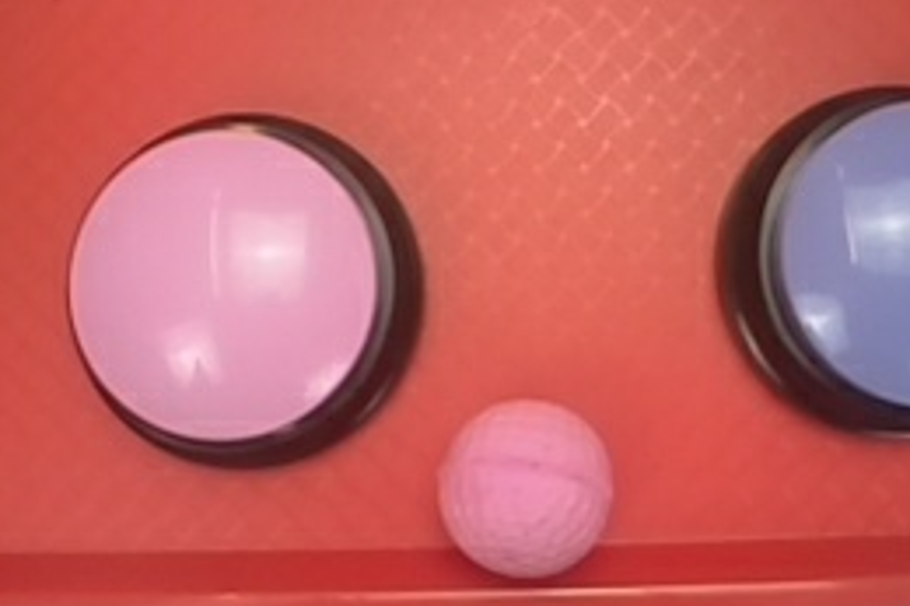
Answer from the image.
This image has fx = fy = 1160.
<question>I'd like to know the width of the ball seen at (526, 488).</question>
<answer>Approx. 39 mm</answer>
